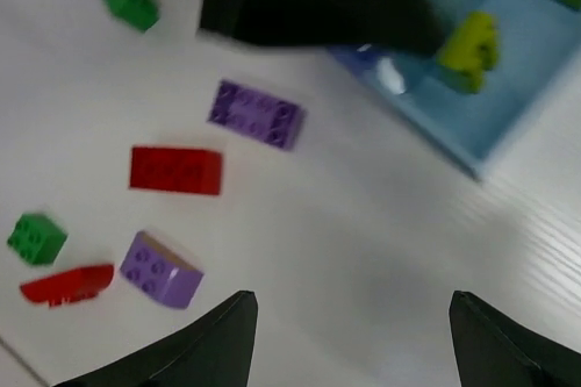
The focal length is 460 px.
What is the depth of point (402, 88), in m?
0.275
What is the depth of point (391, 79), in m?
0.250
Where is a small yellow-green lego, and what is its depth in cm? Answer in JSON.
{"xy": [470, 52], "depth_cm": 23.3}
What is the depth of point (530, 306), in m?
0.273
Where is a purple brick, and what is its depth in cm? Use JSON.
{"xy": [151, 266], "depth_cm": 32.4}
